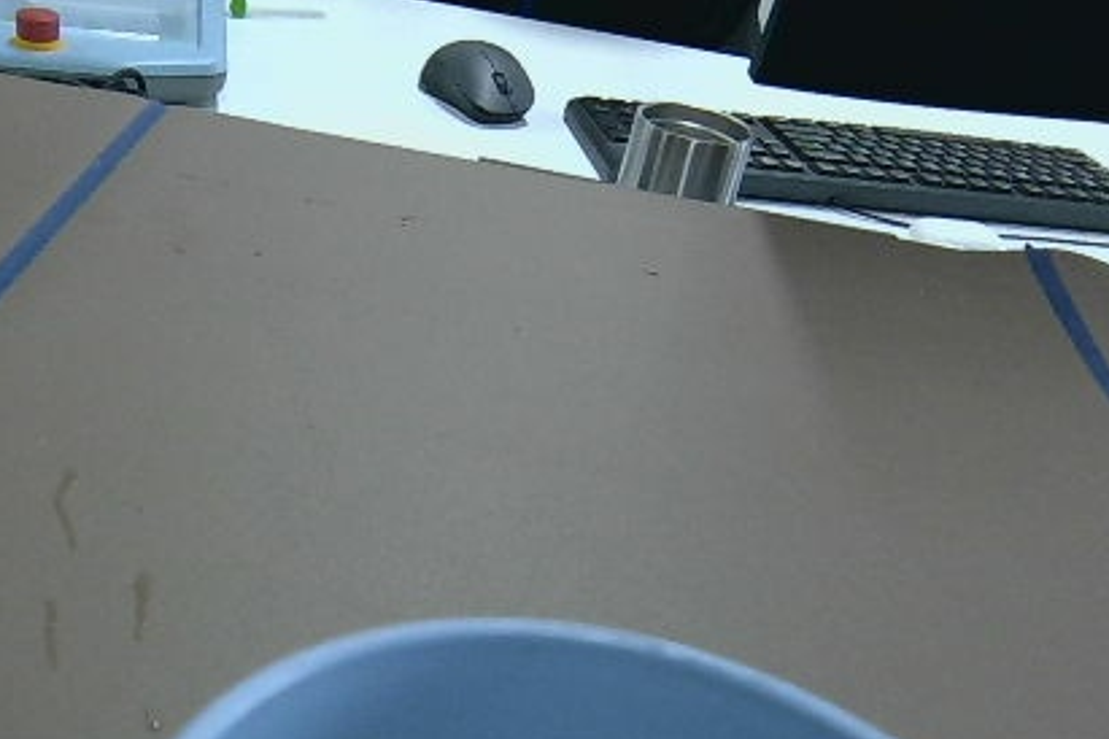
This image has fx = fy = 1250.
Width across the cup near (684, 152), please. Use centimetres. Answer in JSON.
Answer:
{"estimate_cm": 6.1}
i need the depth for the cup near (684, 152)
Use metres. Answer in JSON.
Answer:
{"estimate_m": 0.651}
